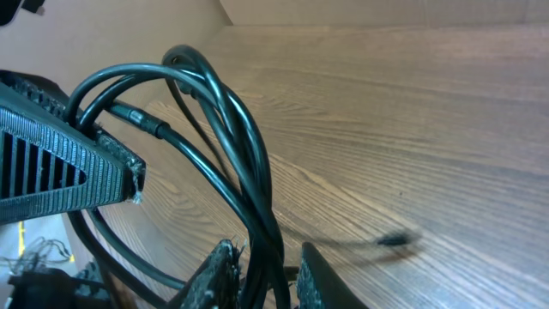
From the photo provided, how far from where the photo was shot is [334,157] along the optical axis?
45.3cm

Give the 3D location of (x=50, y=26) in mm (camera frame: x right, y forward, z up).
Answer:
(-587, 729, 335)

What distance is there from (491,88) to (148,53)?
0.911 meters

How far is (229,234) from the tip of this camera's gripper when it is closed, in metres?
0.384

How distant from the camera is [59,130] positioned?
101 millimetres

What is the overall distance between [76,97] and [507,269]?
38.1 centimetres

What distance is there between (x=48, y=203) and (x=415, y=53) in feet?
1.857

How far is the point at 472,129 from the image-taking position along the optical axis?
14.78 inches

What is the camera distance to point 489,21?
462mm

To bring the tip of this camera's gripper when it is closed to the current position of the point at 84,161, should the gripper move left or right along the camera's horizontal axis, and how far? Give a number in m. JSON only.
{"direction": "left", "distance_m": 0.070}

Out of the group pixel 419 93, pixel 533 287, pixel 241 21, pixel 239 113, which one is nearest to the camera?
pixel 239 113

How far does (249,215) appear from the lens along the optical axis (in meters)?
0.104

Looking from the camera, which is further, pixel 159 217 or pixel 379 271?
pixel 159 217

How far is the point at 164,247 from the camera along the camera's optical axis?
51.0 cm

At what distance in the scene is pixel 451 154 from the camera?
368 millimetres

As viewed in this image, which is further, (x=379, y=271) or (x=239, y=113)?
(x=379, y=271)

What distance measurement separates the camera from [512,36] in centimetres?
43.1

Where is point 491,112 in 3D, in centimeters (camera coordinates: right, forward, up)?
(30.0, 37.6, 5.5)

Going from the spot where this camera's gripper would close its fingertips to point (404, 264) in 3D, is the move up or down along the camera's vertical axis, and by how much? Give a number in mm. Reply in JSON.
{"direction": "down", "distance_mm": 94}

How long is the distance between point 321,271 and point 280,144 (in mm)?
460

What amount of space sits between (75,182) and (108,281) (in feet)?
1.627

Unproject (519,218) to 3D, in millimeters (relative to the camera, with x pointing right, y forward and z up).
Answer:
(265, 295, -70)

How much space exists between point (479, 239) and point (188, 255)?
0.415 meters

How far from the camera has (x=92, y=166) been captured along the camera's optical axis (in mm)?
103

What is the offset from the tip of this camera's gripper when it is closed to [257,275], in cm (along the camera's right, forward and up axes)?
(-0.5, 1.1, -1.2)

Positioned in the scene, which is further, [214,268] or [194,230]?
[194,230]

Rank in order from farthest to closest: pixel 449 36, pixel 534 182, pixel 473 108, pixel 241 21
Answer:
pixel 241 21 > pixel 449 36 > pixel 473 108 > pixel 534 182
